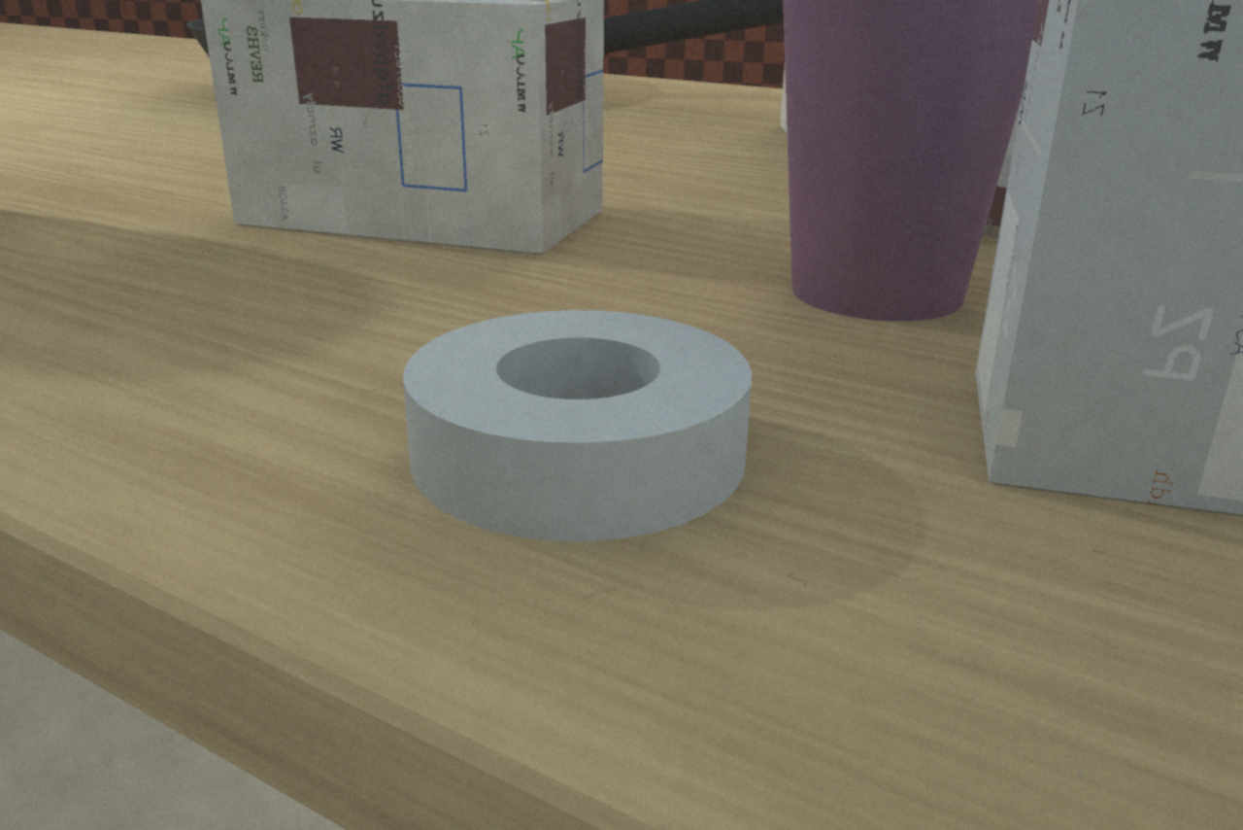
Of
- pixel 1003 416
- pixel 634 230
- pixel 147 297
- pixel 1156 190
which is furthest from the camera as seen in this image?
pixel 634 230

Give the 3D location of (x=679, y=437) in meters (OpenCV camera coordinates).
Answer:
(0.010, 0.004, 0.174)

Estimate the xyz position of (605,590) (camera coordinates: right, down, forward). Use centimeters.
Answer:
(-0.3, 2.8, 16.3)

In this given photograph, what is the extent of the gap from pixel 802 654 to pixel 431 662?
5.4 centimetres

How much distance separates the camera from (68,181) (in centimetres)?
43.1

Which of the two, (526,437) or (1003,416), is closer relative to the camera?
(526,437)

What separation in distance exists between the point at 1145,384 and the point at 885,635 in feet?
0.234

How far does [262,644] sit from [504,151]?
0.697 ft

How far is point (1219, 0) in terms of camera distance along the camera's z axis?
155mm

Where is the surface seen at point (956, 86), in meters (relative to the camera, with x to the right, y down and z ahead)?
(0.082, -0.080, 0.250)

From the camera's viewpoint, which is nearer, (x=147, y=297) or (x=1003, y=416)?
(x=1003, y=416)

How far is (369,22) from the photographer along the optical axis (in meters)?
0.322

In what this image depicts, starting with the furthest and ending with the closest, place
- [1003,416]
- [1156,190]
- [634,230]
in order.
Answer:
[634,230]
[1003,416]
[1156,190]

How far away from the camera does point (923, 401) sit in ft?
0.762

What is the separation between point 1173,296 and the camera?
174 mm

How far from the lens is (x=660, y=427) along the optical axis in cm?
17.4

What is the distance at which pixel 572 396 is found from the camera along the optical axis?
0.219 meters

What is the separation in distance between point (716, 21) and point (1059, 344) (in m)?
0.516

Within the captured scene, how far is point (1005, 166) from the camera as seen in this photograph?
347 mm

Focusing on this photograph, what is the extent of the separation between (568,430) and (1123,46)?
10.8 centimetres

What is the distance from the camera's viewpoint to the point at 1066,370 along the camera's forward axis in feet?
0.602

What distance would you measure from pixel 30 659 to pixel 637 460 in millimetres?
1136
